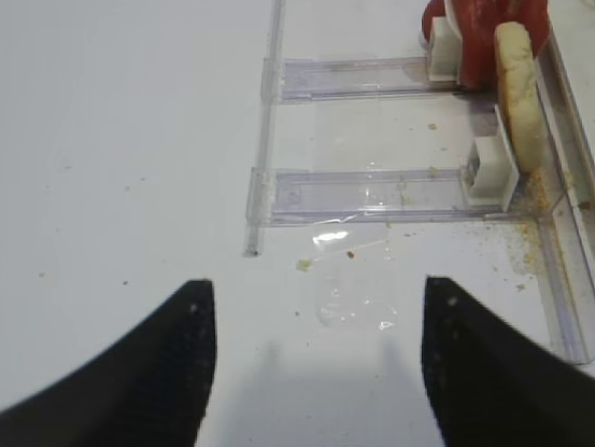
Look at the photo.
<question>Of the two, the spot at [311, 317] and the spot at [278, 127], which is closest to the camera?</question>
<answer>The spot at [311, 317].</answer>
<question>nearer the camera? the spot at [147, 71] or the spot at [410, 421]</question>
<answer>The spot at [410, 421].</answer>
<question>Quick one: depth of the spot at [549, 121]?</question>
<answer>Approx. 32.4cm.</answer>
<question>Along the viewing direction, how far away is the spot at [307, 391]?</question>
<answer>Approx. 25.5cm.</answer>
